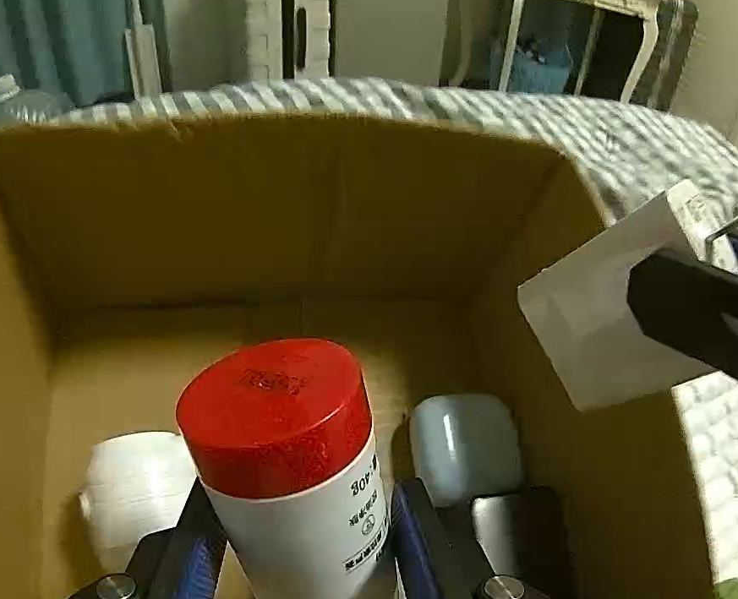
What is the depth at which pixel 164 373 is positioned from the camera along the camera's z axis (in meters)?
0.208

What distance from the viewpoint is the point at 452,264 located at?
23.7cm

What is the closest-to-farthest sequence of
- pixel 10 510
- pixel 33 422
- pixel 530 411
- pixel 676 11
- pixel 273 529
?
1. pixel 273 529
2. pixel 10 510
3. pixel 33 422
4. pixel 530 411
5. pixel 676 11

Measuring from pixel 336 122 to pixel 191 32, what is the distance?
1.897 metres

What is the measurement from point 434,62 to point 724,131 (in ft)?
4.261

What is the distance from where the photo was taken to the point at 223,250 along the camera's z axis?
0.671 ft

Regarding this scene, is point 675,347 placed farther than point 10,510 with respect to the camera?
No

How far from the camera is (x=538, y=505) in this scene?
17.8 cm

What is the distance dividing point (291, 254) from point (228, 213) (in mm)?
36

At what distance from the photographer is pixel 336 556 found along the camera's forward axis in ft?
0.288

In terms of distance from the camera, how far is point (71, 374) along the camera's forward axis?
19.8cm

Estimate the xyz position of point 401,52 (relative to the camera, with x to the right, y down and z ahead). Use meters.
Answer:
(0.127, -0.841, 1.632)

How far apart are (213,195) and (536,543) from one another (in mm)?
173

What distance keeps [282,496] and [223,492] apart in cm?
1.1

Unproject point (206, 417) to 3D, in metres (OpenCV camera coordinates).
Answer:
(-0.028, 0.020, 0.085)

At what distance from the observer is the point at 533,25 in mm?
1865

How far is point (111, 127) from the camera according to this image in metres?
0.145

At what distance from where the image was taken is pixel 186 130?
15.4cm

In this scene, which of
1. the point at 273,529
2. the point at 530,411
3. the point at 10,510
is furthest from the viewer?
the point at 530,411

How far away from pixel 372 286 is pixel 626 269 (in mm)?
152

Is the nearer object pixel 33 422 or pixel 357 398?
pixel 357 398

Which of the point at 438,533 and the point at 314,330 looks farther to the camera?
the point at 314,330

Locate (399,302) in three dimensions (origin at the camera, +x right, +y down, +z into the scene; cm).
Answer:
(1.5, 0.2, 25.2)
